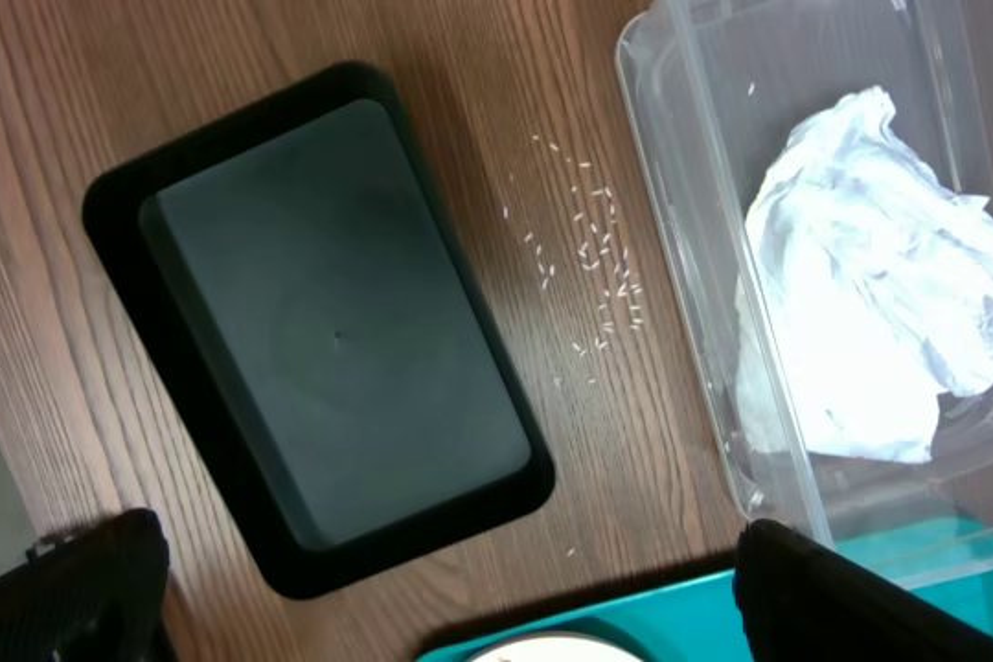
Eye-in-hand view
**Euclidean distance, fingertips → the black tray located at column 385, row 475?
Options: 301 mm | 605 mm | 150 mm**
301 mm

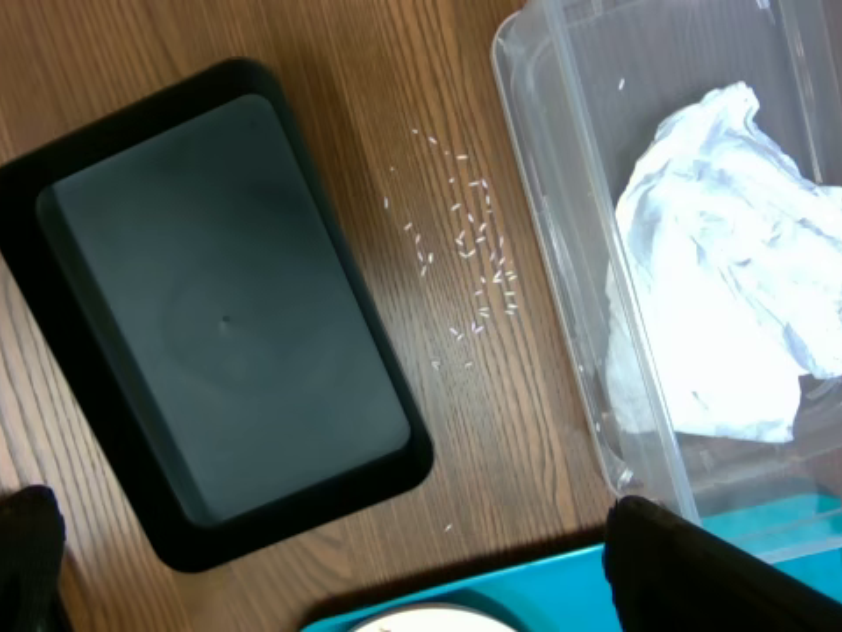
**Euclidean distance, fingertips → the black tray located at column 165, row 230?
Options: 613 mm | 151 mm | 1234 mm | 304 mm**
304 mm

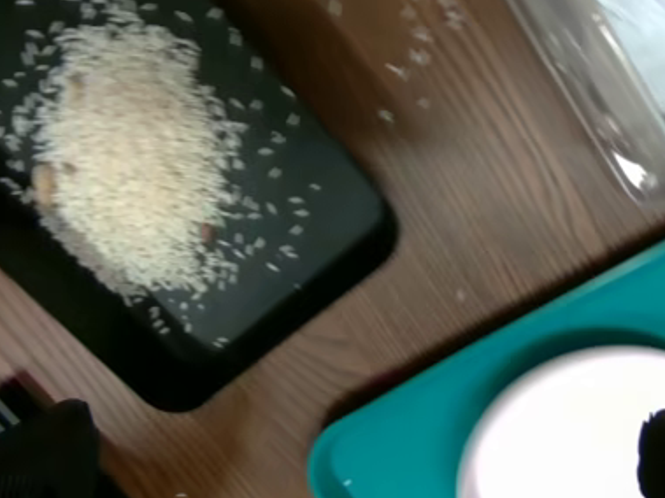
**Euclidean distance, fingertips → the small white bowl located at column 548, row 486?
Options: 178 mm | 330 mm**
330 mm

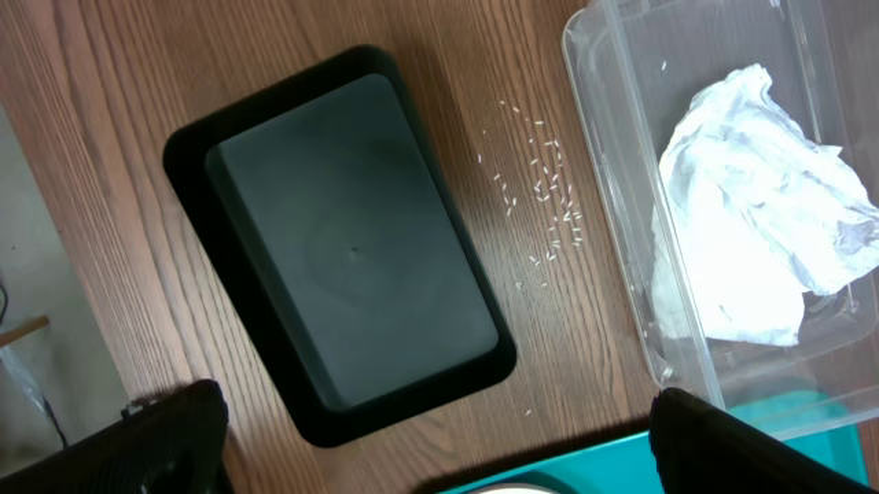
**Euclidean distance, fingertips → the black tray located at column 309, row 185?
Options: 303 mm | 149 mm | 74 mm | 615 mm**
303 mm

